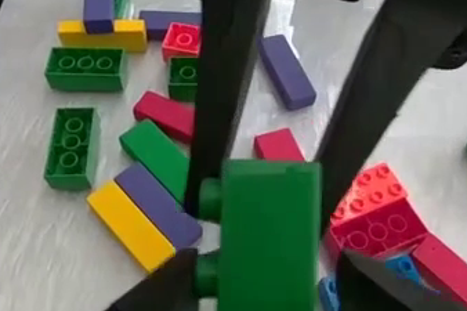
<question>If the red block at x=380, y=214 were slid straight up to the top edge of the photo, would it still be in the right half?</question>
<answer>yes</answer>
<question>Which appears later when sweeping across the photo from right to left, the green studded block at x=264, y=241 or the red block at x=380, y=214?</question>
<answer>the green studded block</answer>
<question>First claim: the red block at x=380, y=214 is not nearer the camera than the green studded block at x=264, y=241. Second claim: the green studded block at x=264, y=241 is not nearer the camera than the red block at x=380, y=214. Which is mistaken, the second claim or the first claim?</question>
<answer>the second claim</answer>
